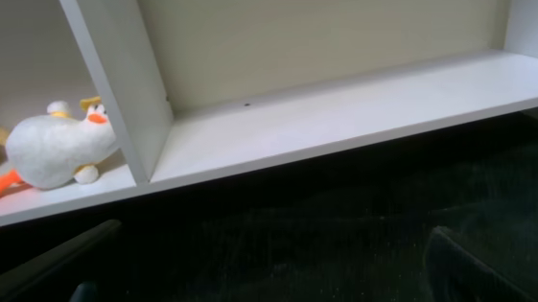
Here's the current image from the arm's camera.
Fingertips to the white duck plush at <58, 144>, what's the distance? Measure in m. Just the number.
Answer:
0.302
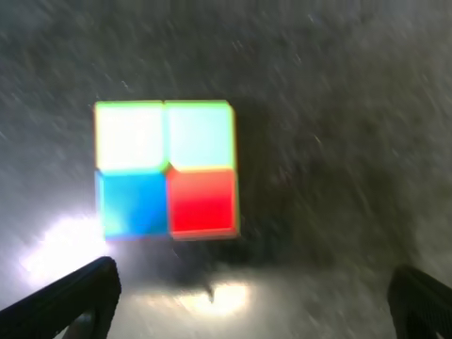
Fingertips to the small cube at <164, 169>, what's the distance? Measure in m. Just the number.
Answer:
0.051
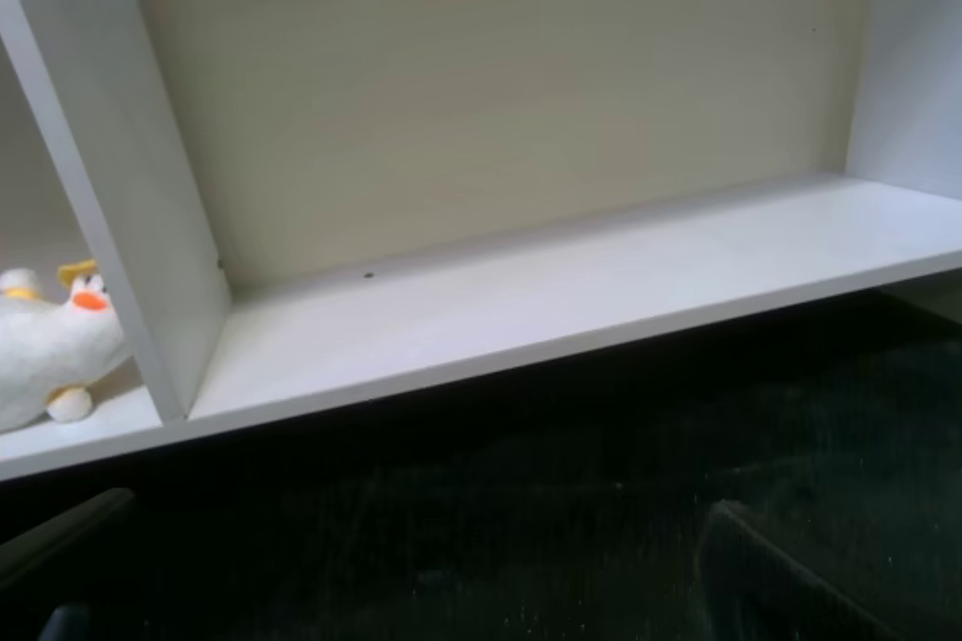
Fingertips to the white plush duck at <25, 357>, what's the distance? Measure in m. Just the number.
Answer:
0.299
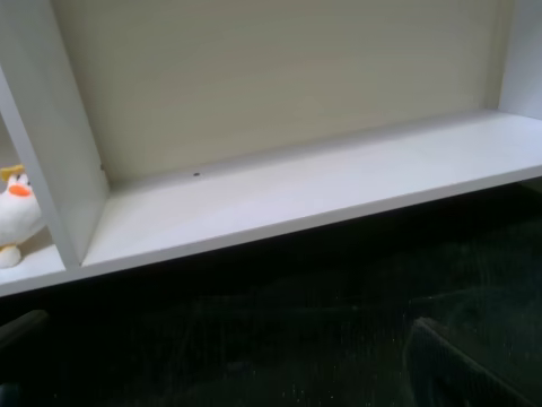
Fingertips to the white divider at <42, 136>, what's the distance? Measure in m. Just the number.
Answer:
0.252
